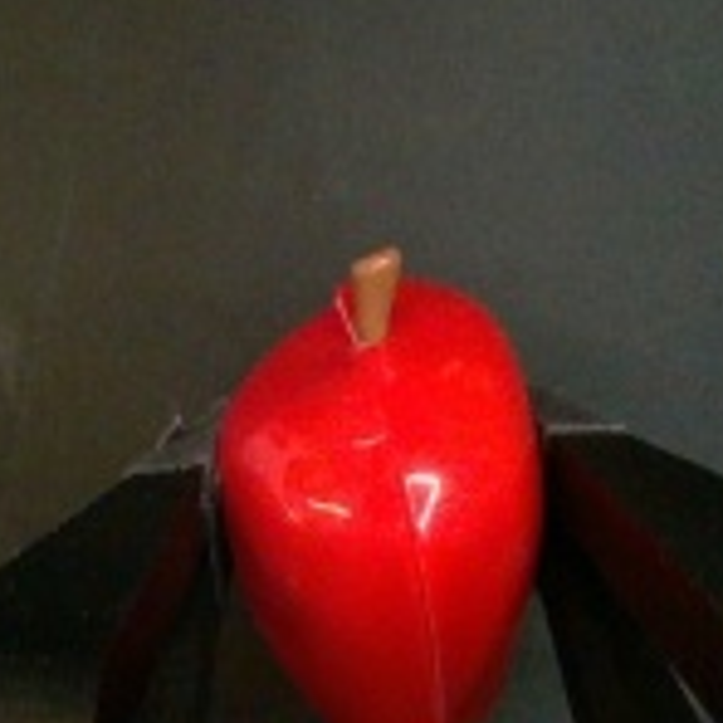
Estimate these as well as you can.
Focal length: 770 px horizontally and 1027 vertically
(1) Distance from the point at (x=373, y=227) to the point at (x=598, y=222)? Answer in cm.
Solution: Approximately 5.3 cm.
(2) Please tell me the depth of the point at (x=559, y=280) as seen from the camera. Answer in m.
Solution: Approximately 0.181 m.
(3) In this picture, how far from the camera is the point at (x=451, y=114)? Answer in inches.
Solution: Approximately 7.3 in.
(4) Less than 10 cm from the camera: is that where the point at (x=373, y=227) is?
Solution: No.
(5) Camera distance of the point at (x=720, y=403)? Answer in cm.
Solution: Approximately 17.7 cm.
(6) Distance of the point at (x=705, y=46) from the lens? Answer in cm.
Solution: Approximately 18.4 cm.
